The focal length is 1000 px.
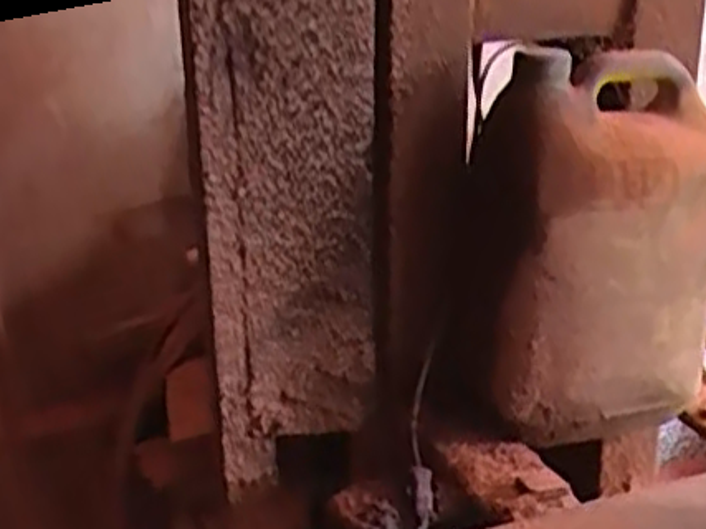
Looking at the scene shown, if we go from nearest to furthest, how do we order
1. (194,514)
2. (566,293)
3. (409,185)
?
(566,293)
(409,185)
(194,514)

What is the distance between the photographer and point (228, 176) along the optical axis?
729 millimetres

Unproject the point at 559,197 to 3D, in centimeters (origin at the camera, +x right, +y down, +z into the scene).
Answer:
(14.3, -4.6, 69.1)

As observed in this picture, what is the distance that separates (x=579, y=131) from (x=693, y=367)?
8.92 inches

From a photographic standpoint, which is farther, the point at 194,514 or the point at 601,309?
the point at 194,514

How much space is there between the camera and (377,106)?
0.735 metres

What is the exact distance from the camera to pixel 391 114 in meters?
0.744

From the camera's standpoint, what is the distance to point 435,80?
774 millimetres

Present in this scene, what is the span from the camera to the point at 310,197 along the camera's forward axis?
0.734 meters

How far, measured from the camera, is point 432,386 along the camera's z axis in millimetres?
788

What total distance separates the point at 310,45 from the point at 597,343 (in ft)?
0.976

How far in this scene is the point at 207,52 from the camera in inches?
27.52

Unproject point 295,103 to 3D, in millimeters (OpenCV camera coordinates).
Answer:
(-41, -116, 723)

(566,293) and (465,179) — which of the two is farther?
(465,179)

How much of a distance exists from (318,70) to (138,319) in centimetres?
71.8

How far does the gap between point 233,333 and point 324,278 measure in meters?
0.081

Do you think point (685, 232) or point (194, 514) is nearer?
point (685, 232)

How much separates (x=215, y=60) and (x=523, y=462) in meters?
0.359

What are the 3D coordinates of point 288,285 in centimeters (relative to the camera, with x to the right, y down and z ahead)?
(-4.8, 1.5, 74.9)

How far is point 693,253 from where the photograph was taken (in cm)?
73.1

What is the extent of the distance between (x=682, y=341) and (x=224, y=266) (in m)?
0.350

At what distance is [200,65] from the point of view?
0.705 meters

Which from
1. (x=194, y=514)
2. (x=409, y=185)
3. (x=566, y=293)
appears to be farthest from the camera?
(x=194, y=514)
